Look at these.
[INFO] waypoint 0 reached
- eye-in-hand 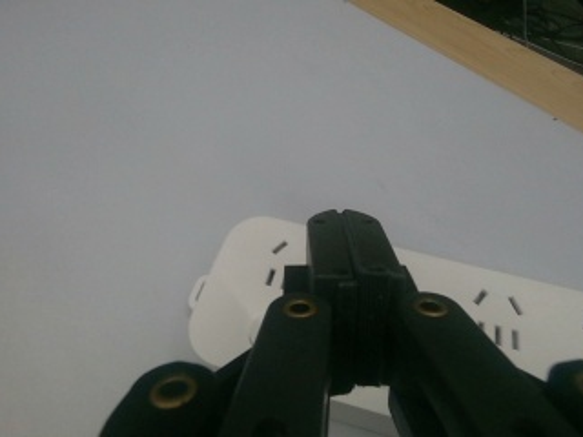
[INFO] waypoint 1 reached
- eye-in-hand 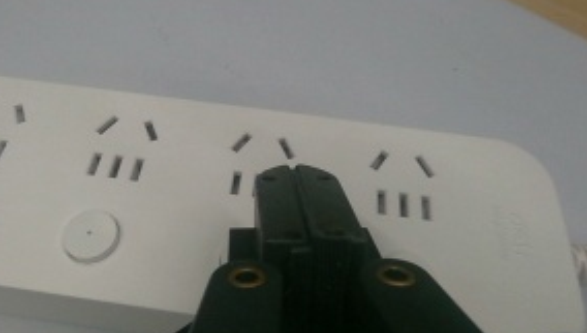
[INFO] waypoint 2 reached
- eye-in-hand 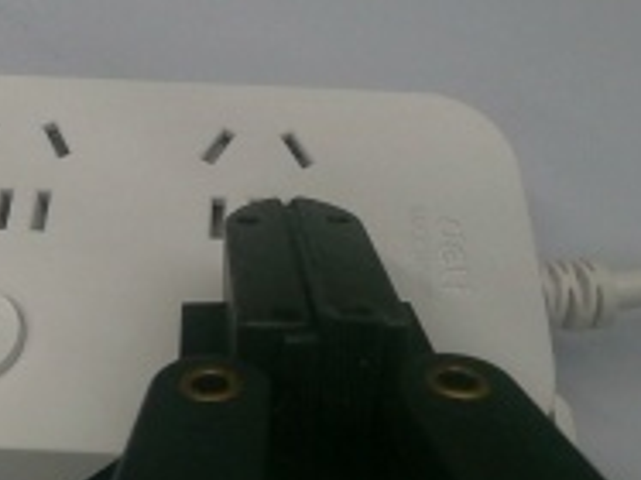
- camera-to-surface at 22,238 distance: 4.5 in.
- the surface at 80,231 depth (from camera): 4.6 in.
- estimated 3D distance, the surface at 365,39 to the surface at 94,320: 4.3 in.
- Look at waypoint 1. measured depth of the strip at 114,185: 4.9 in.
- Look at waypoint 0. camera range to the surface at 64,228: 8.3 in.
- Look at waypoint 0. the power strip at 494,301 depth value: 6.2 in.
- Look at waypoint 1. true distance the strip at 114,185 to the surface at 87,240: 0.7 in.
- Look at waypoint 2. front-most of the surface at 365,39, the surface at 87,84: The surface at 87,84.
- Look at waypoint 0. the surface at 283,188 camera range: 9.0 in.
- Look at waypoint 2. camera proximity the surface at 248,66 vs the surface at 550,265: The surface at 550,265.
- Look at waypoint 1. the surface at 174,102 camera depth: 5.6 in.
